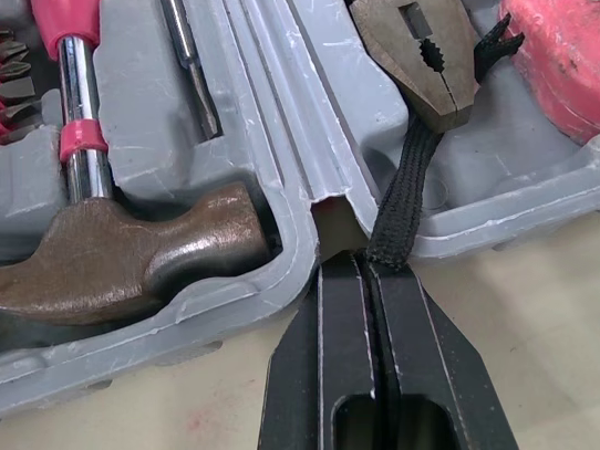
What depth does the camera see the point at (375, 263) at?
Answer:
about 8.2 centimetres
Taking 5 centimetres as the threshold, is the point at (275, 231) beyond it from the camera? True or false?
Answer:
true
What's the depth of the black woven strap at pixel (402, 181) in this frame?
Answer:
about 8.7 centimetres
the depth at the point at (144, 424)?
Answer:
about 9.4 centimetres
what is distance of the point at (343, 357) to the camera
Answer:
about 6.2 centimetres
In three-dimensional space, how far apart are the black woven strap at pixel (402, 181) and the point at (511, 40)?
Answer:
about 4.9 centimetres
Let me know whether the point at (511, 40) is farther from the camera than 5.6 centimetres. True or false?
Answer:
true
